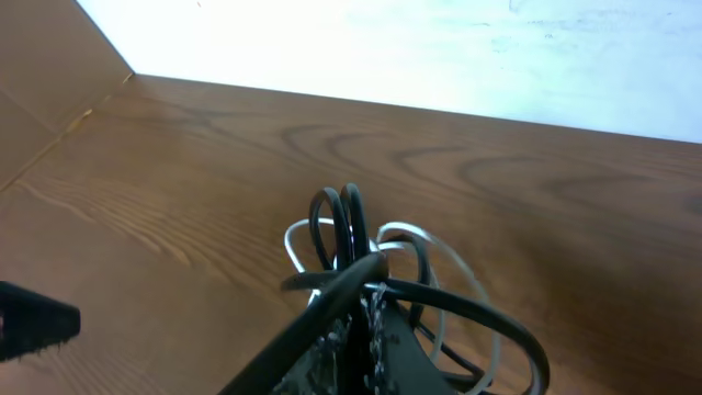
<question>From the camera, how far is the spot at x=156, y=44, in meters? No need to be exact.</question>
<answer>0.72 m</answer>
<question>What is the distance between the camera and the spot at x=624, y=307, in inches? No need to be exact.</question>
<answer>13 in</answer>
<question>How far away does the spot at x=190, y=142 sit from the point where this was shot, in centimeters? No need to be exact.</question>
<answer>64 cm</answer>
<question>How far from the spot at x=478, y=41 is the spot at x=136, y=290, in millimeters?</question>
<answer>539 mm</answer>
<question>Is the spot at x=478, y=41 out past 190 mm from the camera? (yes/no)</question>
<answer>yes</answer>
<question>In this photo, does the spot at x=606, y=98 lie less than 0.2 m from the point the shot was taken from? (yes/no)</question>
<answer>no</answer>
